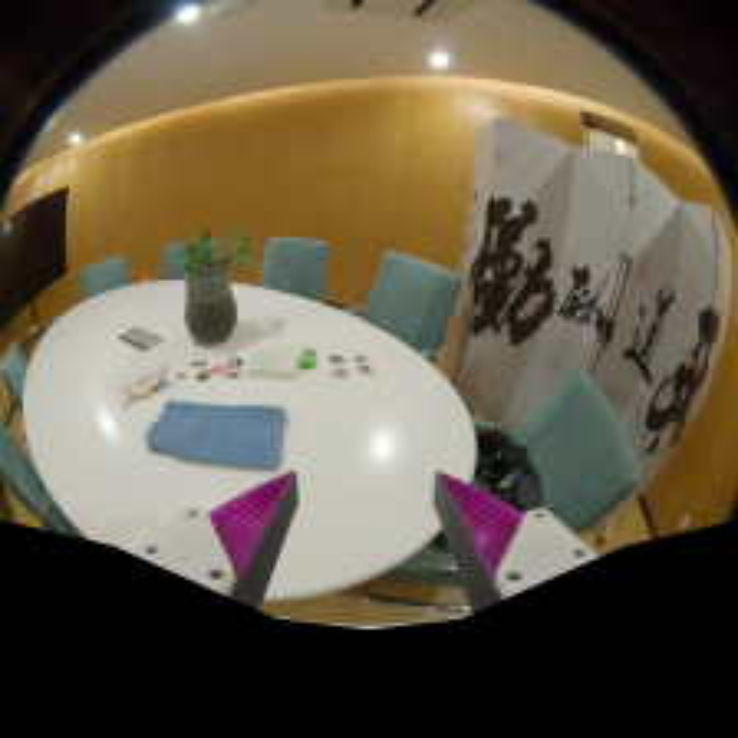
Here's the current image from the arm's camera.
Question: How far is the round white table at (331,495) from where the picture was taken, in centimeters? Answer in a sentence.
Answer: The camera sees the round white table at (331,495) at a depth of 52.3 cm.

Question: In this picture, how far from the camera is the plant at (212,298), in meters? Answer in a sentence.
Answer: The camera sees the plant at (212,298) at a depth of 0.843 m.

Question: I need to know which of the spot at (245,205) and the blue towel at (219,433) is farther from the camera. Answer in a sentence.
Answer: Of the spot at (245,205) and the blue towel at (219,433), the more remote from the camera is the spot at (245,205).

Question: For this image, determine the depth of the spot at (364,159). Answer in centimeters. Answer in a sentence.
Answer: The distance between the lens and the spot at (364,159) is 226.2 cm.

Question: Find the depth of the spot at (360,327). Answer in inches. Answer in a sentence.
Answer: From the viewpoint of this photo, the spot at (360,327) is 45.5 in away.

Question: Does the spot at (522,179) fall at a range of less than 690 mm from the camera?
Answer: No

